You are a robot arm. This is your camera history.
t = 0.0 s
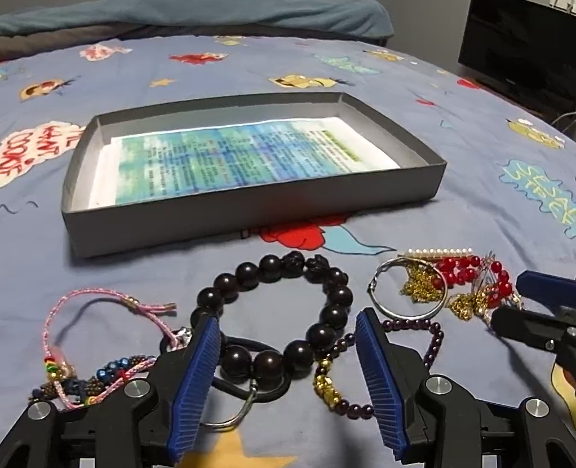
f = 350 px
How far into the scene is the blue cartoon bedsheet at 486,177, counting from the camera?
13.3 in
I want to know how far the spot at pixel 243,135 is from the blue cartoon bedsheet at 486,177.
10.7 in
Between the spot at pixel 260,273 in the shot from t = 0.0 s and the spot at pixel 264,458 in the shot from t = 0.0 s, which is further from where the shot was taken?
The spot at pixel 260,273 in the shot from t = 0.0 s
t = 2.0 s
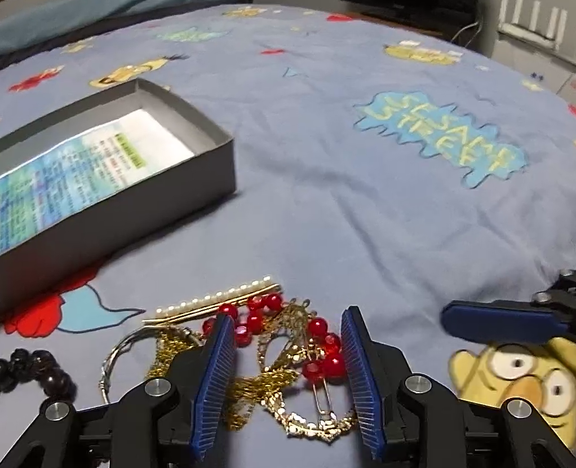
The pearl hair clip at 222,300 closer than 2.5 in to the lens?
No
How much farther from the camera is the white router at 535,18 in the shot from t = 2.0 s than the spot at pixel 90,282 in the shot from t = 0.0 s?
27.0 in
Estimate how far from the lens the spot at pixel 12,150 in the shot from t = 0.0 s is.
11.7 in
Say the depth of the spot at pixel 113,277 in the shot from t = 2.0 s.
6.5 in
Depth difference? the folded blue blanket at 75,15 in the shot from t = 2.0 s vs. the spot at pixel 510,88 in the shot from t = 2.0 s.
13.8 in
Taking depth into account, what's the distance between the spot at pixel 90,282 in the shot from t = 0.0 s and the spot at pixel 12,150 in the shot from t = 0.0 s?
10.1 in
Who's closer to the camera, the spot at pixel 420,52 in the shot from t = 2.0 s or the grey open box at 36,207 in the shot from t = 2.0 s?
The grey open box at 36,207 in the shot from t = 2.0 s
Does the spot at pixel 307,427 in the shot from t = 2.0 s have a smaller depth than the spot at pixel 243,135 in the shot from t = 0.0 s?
Yes
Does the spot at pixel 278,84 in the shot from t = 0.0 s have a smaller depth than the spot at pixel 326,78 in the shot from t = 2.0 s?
No
